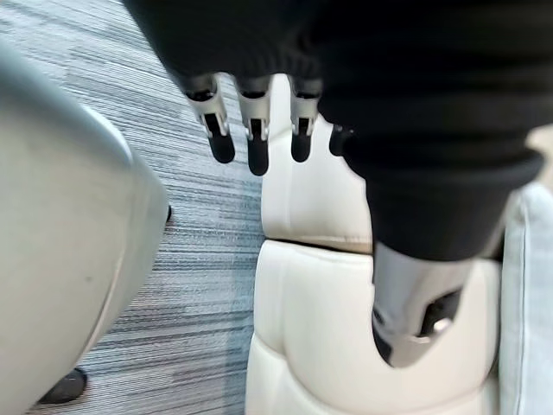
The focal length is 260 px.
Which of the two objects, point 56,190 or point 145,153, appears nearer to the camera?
point 56,190

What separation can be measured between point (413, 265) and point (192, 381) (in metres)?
0.66

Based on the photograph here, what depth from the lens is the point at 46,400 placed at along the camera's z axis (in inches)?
18.04

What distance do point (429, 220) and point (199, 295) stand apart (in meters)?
0.62

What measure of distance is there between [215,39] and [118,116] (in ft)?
1.96

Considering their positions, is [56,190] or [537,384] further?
[537,384]

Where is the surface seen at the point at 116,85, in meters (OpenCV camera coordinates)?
(-0.343, -0.259, 0.543)

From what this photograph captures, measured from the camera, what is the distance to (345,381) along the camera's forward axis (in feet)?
1.02

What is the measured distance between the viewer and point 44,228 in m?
0.12

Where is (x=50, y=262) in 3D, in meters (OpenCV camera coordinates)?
(-0.107, 0.023, 0.121)

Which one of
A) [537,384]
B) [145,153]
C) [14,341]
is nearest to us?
[14,341]

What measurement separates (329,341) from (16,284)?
30.4 cm

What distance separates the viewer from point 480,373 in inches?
14.87

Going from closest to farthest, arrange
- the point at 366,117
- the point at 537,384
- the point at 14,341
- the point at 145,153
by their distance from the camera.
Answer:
the point at 366,117
the point at 14,341
the point at 537,384
the point at 145,153

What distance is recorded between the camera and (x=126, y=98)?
21.58 inches

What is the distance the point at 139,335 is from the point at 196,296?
0.416 feet

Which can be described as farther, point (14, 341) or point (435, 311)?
point (14, 341)

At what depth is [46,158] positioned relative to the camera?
114 millimetres

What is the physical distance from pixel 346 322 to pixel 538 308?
27.4 cm

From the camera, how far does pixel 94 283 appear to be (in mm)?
146

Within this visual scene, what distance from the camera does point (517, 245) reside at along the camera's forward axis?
15.56 inches

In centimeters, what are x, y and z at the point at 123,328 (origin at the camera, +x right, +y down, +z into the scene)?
(-31.5, 22.7, 51.9)

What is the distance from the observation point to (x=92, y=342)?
16.4 centimetres
